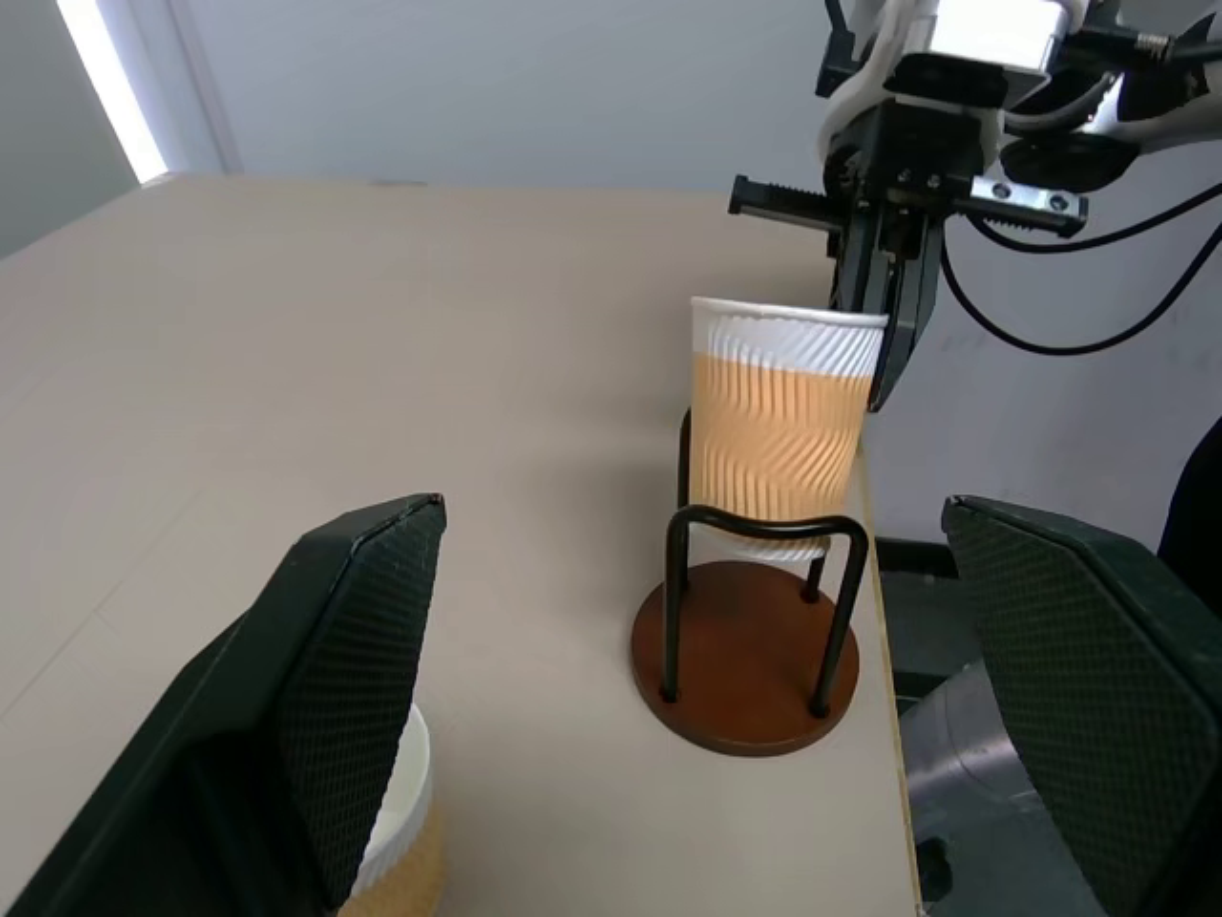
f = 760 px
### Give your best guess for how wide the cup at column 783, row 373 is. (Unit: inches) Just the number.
2.3

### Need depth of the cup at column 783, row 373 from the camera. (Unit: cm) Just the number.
24.6

